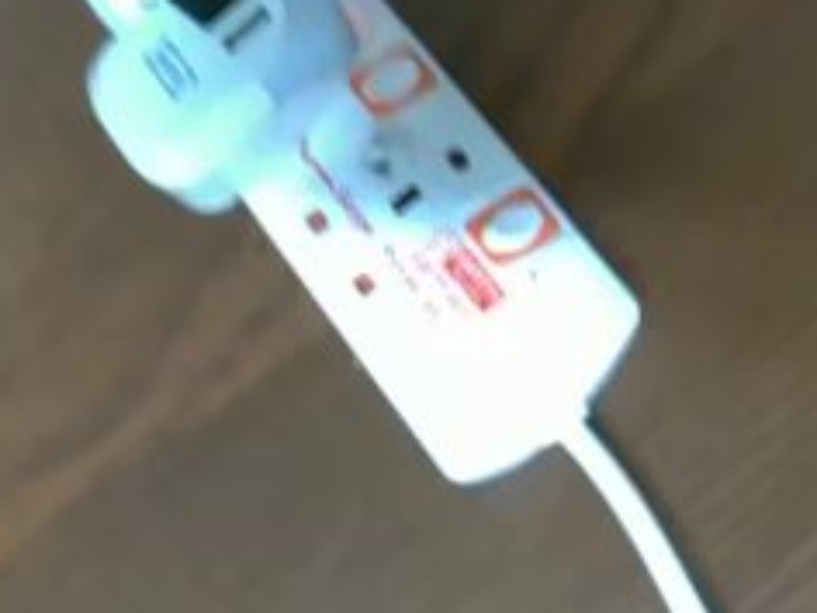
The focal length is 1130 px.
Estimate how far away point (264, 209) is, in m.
0.313
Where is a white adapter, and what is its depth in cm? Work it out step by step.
Location: (289, 112)
Opposite edges: (264, 228), (446, 73)
Size in the image = sqrt((446 - 264)**2 + (228 - 73)**2) = 239 px
True size ~ 6.6 cm
Depth = focal length * true size / size in the image = 1130 * 6.6 / 239 = 31.2 cm
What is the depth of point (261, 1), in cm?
28.4
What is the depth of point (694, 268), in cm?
30.1
